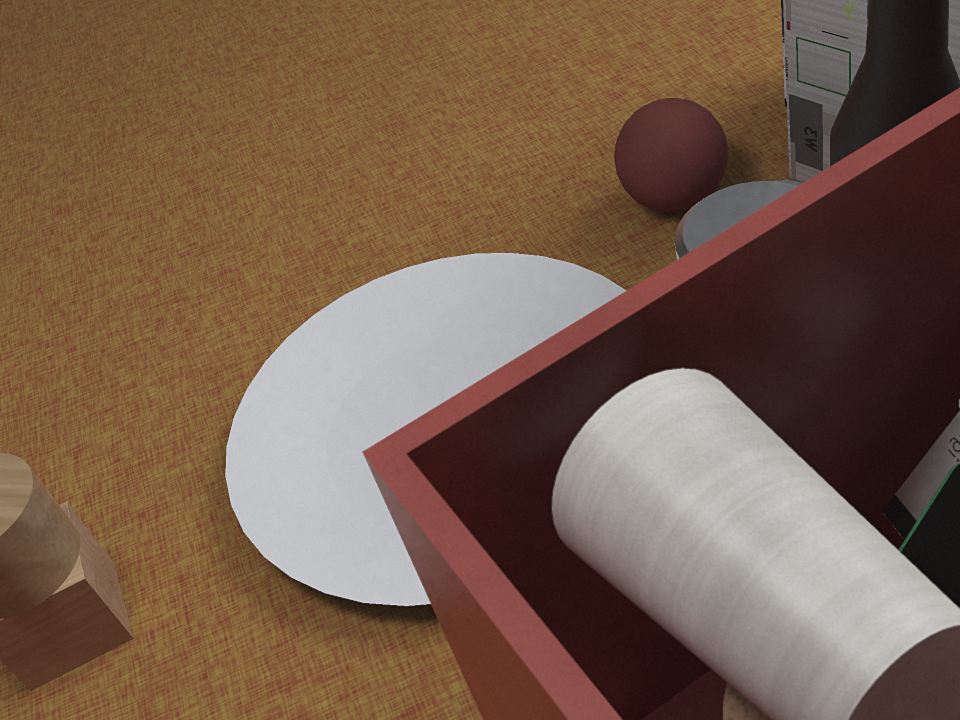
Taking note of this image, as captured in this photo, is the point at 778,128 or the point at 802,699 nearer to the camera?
the point at 802,699

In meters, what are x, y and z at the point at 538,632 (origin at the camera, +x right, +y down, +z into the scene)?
(0.014, 0.064, 0.269)

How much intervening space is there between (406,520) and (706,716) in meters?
0.221

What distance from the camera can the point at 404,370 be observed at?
2.154ft

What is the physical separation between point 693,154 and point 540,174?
13.4 centimetres

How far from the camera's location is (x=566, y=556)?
0.386 m

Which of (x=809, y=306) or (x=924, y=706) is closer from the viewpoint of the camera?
(x=924, y=706)

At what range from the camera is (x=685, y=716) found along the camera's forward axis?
476 mm

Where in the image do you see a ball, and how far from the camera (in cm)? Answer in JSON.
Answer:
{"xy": [671, 154], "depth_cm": 66.0}

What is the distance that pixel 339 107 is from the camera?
0.882 m

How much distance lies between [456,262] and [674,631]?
1.384 feet

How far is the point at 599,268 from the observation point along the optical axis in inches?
27.06

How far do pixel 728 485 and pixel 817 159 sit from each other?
1.448 feet

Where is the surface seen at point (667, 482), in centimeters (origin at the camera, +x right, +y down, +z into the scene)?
(4.8, 3.2, 29.5)

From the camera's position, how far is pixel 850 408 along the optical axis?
1.418ft

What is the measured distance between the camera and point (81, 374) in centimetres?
72.4

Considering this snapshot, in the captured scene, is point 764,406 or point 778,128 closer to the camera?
point 764,406

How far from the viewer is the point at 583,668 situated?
1.415ft
